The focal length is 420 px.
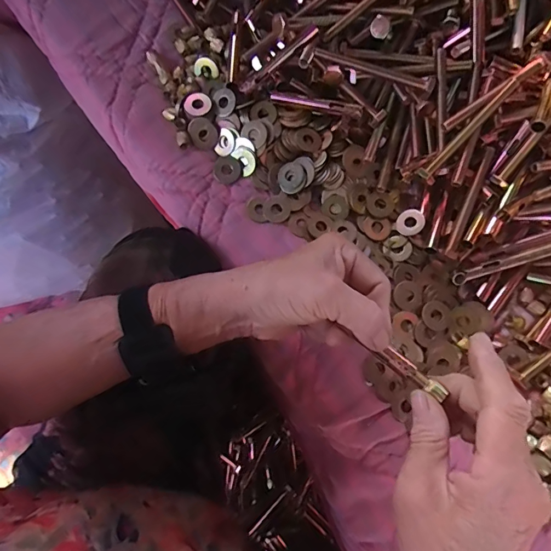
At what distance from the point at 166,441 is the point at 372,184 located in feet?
0.963

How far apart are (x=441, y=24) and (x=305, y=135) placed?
164 millimetres

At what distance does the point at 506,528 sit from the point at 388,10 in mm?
392

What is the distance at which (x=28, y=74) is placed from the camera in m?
0.522

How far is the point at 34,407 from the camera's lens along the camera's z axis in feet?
0.943

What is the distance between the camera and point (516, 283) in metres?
0.363

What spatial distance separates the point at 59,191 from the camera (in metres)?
0.640

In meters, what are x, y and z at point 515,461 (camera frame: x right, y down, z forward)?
(0.114, 0.088, 0.198)

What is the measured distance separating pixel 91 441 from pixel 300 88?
35.9cm

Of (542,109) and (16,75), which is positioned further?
(16,75)

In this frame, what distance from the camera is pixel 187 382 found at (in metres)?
0.353

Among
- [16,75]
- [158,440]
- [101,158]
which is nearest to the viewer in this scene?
[158,440]

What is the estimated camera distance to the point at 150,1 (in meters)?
0.426

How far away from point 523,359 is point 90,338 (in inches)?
13.25

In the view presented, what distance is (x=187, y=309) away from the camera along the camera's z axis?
27.1 centimetres

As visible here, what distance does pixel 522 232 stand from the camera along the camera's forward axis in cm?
37.5

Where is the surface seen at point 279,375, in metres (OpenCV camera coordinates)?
(0.004, 0.087, 0.363)

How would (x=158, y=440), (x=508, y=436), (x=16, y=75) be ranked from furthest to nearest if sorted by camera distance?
(x=16, y=75), (x=158, y=440), (x=508, y=436)

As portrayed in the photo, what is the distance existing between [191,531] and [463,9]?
50.9cm

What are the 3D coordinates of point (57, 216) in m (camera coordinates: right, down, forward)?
(-0.342, -0.093, 0.656)

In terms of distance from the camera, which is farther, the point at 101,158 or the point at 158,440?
the point at 101,158

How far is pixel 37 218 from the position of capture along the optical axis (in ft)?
2.098
